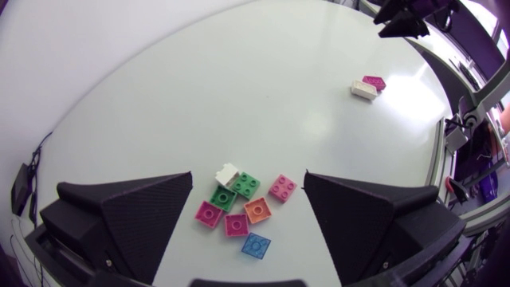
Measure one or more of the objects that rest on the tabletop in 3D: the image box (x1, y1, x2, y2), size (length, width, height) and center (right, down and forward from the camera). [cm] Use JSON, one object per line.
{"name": "pink toy brick", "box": [194, 201, 223, 228], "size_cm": [3.4, 3.3, 2.1], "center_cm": [-6.6, 10.8, 25.2]}
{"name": "green toy brick", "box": [210, 186, 237, 212], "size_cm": [3.3, 3.1, 2.1], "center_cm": [-4.6, 8.4, 26.4]}
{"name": "white toy brick", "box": [215, 163, 239, 188], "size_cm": [3.2, 2.5, 3.1], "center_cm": [-4.0, 5.3, 27.4]}

